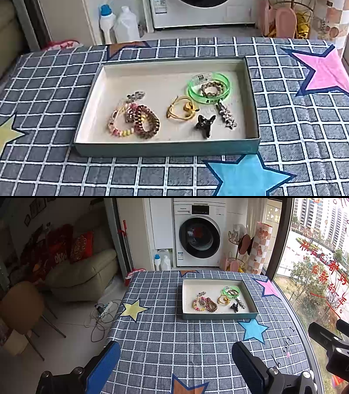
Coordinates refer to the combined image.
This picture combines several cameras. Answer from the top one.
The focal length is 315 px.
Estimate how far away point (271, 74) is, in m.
0.61
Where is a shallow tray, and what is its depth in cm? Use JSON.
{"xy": [169, 148], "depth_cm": 46.7}
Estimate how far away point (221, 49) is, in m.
0.68
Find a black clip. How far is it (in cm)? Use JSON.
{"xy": [204, 125], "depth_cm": 50.1}
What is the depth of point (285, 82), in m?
0.59
